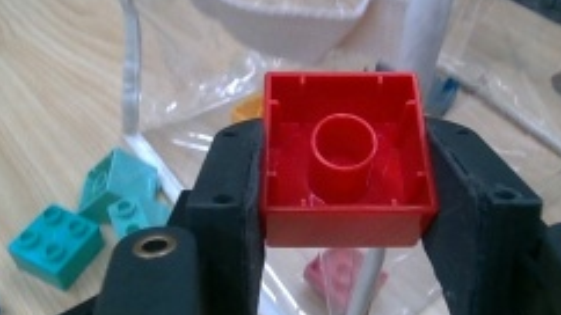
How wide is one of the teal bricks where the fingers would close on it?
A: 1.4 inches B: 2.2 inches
A
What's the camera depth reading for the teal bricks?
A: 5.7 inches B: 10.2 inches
B
